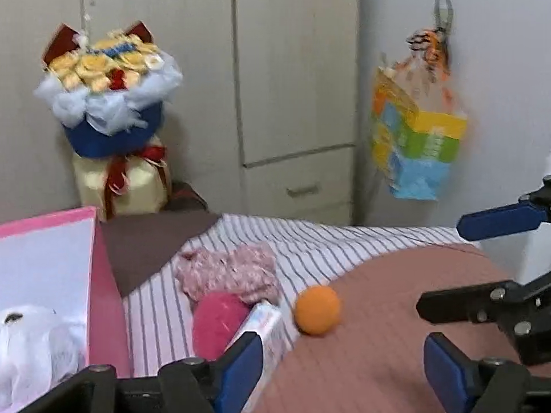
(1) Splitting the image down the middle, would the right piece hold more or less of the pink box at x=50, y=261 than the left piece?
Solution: less
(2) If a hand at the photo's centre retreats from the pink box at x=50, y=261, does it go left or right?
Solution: right
